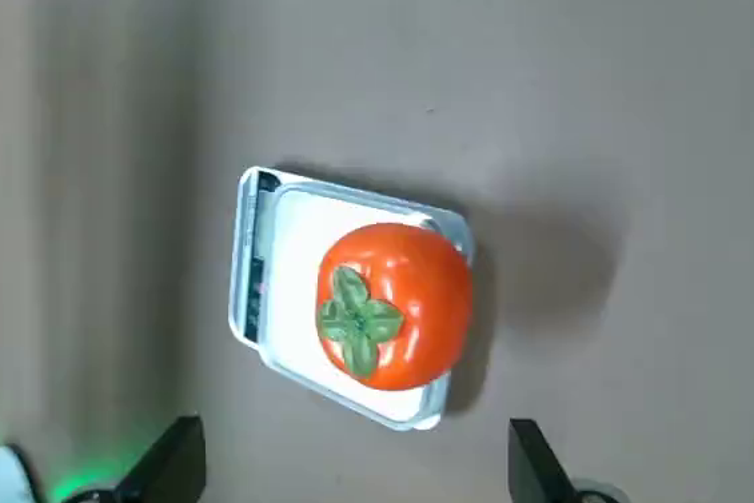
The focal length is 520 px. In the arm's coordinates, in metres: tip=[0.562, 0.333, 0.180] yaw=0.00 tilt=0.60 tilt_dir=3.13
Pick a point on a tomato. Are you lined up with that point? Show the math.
Tomato: at (394, 294)
Going straight down, the gripper lands at: (548, 307)
Offset right in the picture ≈ -0.041 m
Offset up in the picture ≈ 0.020 m
Picture right, in the arm's axes = (cos(yaw), sin(yaw)) = (cos(0.00), sin(0.00)) = (1.000, 0.000)
Picture up, in the arm's axes = (-sin(yaw), cos(yaw)) = (0.000, 1.000)
Move = offset right × picture right + offset up × picture up = -0.041 × (1.000, 0.000) + 0.020 × (0.000, 1.000) = (-0.041, 0.020) m
Goal = tip + move = (0.562, 0.333) + (-0.041, 0.020) = (0.521, 0.353) m
Distance to move = √((-0.041)² + 0.020²) = 0.046 m
Lined up (within 0.02 m)? 0.046 ≥ 0.02, so no
